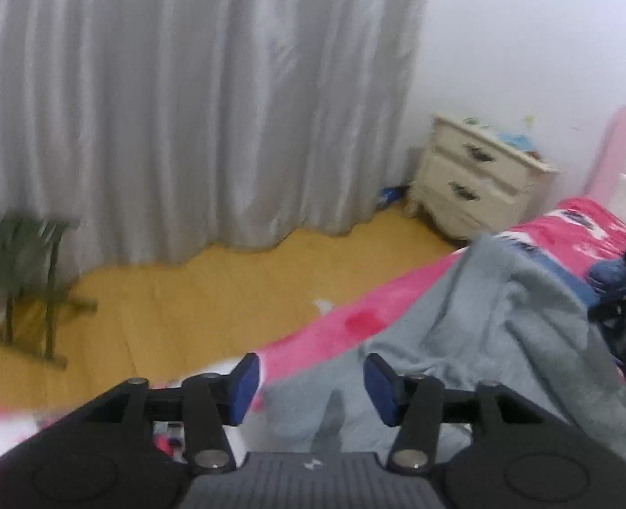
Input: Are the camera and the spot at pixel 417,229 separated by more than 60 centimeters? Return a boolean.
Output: true
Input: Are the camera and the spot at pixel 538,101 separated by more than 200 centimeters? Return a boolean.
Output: false
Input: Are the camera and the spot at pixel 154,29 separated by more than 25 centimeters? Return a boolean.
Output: true
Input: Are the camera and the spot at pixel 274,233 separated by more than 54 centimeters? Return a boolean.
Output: true
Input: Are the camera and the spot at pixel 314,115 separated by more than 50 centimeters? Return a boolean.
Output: true
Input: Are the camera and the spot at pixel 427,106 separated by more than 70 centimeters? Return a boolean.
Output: true
